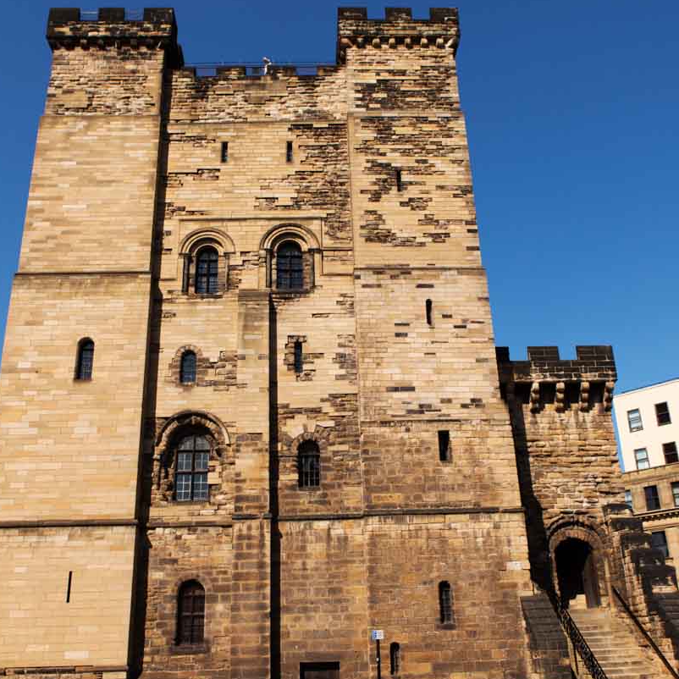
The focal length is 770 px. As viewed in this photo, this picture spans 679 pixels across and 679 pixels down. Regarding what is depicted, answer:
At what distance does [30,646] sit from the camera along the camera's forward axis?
1584cm

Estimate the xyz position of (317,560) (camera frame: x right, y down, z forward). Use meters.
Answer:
(-0.51, 5.00, 17.24)

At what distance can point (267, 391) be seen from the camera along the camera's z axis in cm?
1831

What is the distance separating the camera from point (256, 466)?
57.7ft

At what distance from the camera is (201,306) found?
1966 cm

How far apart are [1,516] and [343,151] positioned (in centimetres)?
1288

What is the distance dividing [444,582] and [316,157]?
11.8m

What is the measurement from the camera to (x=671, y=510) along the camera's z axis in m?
37.4

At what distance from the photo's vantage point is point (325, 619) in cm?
1677

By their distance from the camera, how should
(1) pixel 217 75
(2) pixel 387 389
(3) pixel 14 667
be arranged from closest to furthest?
(3) pixel 14 667 < (2) pixel 387 389 < (1) pixel 217 75

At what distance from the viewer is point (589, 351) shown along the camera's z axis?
21177 millimetres

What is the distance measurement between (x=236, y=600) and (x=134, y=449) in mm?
4129

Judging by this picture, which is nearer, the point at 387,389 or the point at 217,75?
the point at 387,389

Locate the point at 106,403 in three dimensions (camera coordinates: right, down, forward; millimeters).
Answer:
(-5504, 1508, 17985)

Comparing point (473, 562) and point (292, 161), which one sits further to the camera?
point (292, 161)

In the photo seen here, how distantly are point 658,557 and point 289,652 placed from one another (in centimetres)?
904

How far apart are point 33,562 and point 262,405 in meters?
6.07

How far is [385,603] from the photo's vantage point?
1656 centimetres

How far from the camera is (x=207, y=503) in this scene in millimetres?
17822

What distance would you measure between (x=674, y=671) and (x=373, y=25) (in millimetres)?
18708

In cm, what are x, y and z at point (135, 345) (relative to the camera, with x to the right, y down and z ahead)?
(-498, 15, 1859)

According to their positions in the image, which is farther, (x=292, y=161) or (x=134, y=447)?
(x=292, y=161)

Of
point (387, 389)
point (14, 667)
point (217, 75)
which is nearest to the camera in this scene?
point (14, 667)
